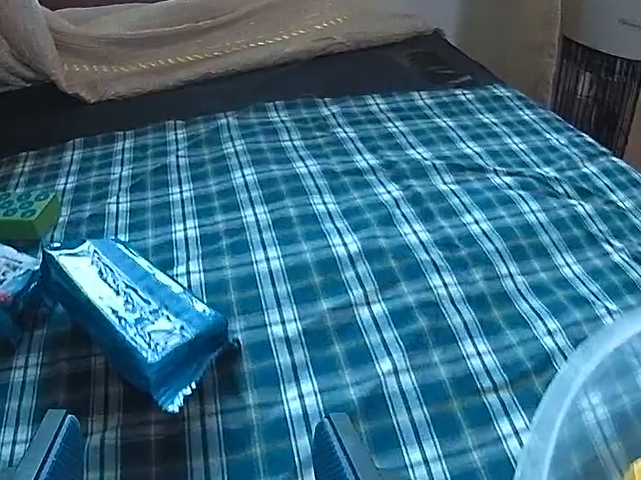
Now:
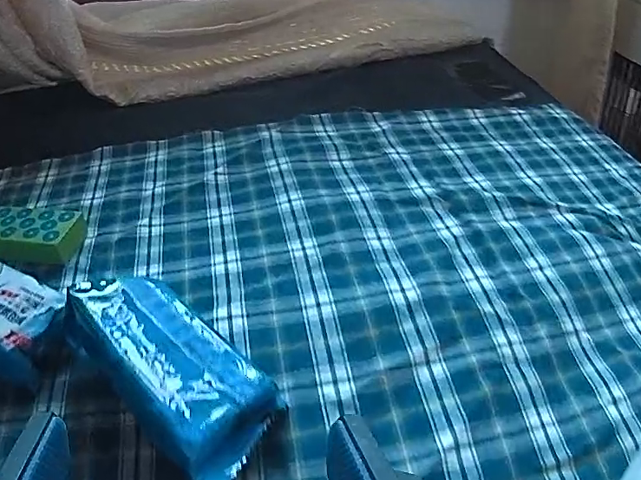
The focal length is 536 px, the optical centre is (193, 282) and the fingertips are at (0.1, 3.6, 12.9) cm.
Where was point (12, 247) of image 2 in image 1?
out of view
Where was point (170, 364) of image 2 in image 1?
[132, 304]
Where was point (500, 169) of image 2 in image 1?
[441, 141]
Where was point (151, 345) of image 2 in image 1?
[116, 290]
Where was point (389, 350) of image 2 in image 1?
[332, 294]
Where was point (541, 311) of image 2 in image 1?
[476, 258]
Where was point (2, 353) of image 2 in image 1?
out of view
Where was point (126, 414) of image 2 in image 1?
[96, 357]
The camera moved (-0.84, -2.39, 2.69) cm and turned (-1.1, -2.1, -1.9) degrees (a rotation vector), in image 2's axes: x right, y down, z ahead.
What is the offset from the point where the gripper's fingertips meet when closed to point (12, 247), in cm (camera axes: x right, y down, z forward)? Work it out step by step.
Match in image 1: out of view, so can't triangulate
Depth: about 27.7 cm
Right of the camera: about -9.7 cm
Down from the camera: about -1.9 cm
From the fingertips = (right, down, depth) - fingertips = (-9.7, -1.9, 27.7) - (0.1, 3.6, 12.9) = (-9.8, -5.5, 14.8) cm
Is that point where the fingertips would close? no
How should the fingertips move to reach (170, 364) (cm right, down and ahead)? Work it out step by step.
Match in image 1: (132, 304)
Lens distortion: small
Corrected for the turn = (132, 304) rotated by (1.1, 2.1, 1.9) degrees = (151, 292)
Disparity in y = 292 - 364 = -72 px
Pixels from centre = 292 - 282 = 10 px
Depth = (focal length * move down - pixels from centre * move ahead) / disparity = (536 * (-2.39) - 10 * 2.69) / (-72) = (-1281.04 - 26.9) / (-72) = -1307.94 / (-72) = 18.2 cm
Right of the camera = (x - centre x) * depth / focal length = (170 - 193) * 18.2 / 536 = -0.8 cm
Down from the camera = (y - centre y) * depth / focal length = (364 - 282) * 18.2 / 536 = 2.8 cm
From the fingertips = (right, down, depth) - fingertips = (-0.8, 2.8, 18.2) - (0.1, 3.6, 12.9) = (-0.9, -0.8, 5.3) cm
Is that point where the fingertips would close? no
